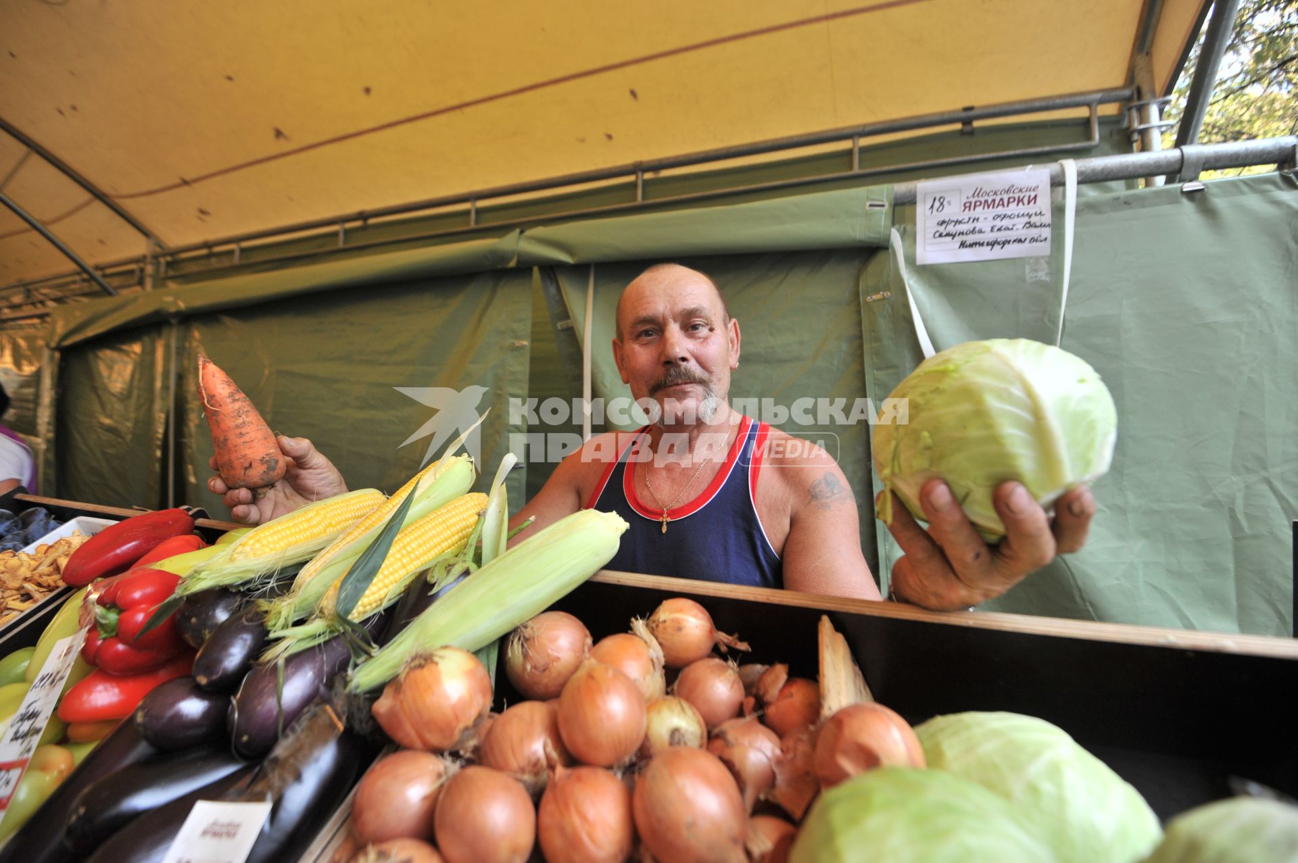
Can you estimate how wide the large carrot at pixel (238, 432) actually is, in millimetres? 66 millimetres
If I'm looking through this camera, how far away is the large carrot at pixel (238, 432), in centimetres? 64.5 centimetres
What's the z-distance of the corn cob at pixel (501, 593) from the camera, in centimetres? 37.9 centimetres
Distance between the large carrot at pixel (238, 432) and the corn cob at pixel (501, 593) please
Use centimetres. 46.7 centimetres
